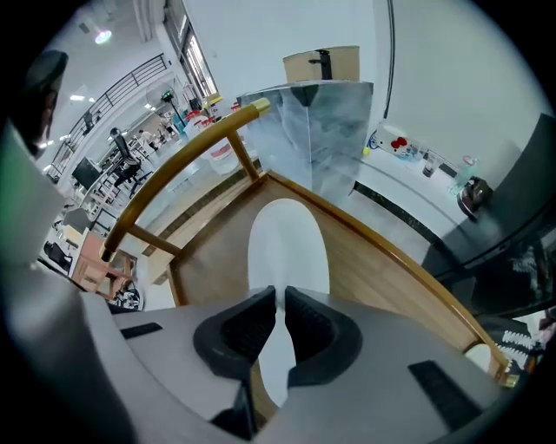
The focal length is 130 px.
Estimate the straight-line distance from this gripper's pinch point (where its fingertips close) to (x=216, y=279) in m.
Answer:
0.13

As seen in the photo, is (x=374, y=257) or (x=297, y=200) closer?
(x=374, y=257)

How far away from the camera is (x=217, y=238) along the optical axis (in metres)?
0.23

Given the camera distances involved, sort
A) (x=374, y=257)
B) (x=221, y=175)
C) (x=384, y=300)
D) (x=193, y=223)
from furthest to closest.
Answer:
1. (x=221, y=175)
2. (x=193, y=223)
3. (x=374, y=257)
4. (x=384, y=300)

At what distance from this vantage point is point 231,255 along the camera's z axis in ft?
0.67

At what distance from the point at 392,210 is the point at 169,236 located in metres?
2.04

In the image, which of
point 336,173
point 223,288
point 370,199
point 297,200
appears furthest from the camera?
point 370,199

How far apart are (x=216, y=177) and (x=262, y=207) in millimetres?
1268

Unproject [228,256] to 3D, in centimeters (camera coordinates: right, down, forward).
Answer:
(-8.6, 5.4, 20.5)

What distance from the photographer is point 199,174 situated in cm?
130.1

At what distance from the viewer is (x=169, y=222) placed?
1067mm

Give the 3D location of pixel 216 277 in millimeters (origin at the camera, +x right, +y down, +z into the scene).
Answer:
(-104, 88, 193)

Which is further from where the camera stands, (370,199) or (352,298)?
(370,199)

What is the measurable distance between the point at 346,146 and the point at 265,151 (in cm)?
45.0

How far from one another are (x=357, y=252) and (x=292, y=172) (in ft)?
1.88

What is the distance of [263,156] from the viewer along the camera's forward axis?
776 millimetres

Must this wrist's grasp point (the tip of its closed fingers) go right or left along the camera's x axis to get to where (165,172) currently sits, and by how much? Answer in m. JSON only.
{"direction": "left", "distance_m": 0.162}

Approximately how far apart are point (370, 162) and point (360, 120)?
0.34 meters

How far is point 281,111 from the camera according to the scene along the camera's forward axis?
398 mm

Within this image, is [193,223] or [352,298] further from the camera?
[193,223]

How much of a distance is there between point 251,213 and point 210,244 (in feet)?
0.32

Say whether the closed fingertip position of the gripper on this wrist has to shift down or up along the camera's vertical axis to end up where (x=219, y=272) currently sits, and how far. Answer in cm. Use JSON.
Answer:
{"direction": "down", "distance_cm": 2.8}

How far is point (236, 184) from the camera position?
1268 millimetres

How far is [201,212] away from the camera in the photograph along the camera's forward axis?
46.11 inches

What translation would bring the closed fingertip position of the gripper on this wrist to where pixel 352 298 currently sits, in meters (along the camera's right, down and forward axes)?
(0.093, 0.038, 0.027)

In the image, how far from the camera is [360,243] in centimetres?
16.1

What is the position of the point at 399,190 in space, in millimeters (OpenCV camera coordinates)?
(803, -227, 691)
